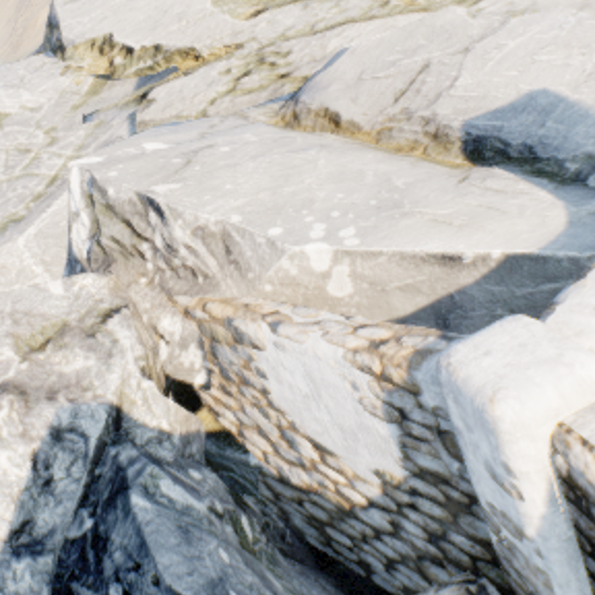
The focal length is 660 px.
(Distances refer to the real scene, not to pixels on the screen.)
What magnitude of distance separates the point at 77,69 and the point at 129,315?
8754mm

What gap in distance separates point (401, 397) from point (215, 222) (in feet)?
7.90

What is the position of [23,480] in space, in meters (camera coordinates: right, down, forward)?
(-2.32, 1.51, 5.66)

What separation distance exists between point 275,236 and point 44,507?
119 inches

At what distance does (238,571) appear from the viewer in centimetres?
543

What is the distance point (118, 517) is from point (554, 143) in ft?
18.2

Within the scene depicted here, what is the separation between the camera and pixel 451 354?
4.43 m

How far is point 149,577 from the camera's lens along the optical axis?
4.99m

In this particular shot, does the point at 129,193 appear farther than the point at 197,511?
Yes

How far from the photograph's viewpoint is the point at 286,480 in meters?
7.34

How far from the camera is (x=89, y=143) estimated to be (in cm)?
1092

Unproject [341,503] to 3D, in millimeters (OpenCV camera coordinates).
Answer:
(332, 1804, 6763)

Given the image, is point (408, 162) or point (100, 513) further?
point (408, 162)

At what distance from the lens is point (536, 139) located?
7.31m

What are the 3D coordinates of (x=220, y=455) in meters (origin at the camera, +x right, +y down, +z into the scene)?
(-0.90, 1.66, 7.67)

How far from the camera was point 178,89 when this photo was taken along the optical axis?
37.0ft

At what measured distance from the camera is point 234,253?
6.36 meters

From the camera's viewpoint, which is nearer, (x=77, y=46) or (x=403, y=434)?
(x=403, y=434)

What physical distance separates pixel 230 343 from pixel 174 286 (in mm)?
891

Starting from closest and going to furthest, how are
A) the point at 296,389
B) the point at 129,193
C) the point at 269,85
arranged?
the point at 296,389, the point at 129,193, the point at 269,85

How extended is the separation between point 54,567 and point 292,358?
2.50 metres

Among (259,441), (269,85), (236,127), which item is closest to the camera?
(259,441)

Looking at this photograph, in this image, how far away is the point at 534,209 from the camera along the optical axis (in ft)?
21.7
